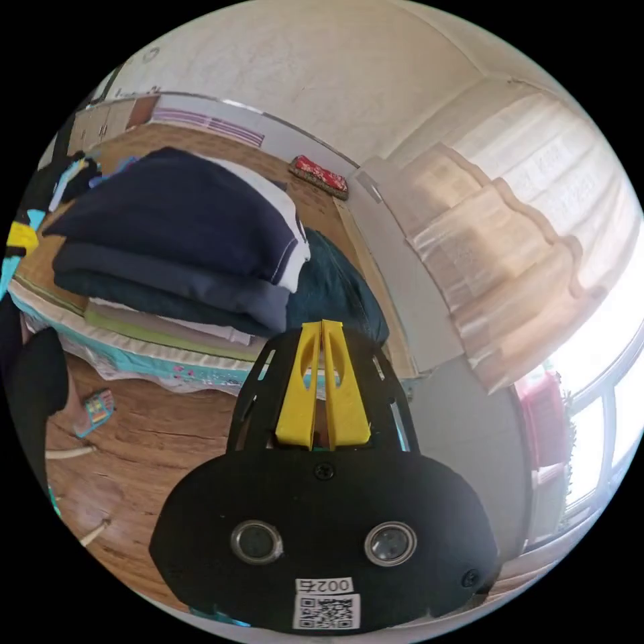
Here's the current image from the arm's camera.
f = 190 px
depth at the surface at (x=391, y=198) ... 119.9 centimeters
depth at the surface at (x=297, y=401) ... 7.1 centimeters
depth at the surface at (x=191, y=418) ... 75.7 centimeters
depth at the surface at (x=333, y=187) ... 149.7 centimeters
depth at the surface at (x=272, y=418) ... 6.5 centimeters
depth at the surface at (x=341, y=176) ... 167.9 centimeters
